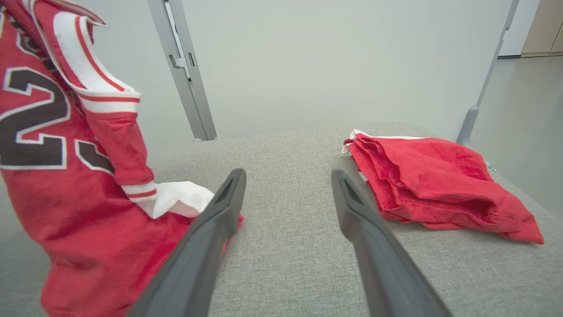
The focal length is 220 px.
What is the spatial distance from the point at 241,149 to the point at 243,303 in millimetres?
248

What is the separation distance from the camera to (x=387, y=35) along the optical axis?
2.066ft

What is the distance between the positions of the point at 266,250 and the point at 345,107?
628 mm

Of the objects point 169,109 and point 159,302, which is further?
point 169,109

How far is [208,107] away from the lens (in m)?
0.688

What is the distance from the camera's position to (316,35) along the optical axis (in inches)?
24.10

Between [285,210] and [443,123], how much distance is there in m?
0.849

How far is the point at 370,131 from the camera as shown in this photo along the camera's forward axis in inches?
16.32

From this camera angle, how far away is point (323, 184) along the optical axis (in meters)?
0.279

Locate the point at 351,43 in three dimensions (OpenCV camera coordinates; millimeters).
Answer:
(205, -331, 632)

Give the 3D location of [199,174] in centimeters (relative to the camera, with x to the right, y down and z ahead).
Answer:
(-12.1, 2.6, 32.0)

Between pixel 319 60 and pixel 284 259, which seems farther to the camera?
pixel 319 60

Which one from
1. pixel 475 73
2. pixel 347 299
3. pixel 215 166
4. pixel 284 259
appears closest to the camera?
pixel 347 299

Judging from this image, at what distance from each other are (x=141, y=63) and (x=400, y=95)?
2.658 ft

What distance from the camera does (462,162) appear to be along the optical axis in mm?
272

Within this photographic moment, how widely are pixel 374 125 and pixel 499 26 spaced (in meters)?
0.638

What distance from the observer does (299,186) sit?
279 millimetres

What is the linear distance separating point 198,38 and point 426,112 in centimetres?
79.6

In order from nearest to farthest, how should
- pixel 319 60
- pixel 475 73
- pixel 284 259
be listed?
pixel 284 259, pixel 319 60, pixel 475 73

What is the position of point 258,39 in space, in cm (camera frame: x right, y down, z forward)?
(-6.4, -32.6, 60.2)

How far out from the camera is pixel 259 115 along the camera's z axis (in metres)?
0.718

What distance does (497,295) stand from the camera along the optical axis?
0.526 ft

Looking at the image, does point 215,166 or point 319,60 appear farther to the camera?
point 319,60
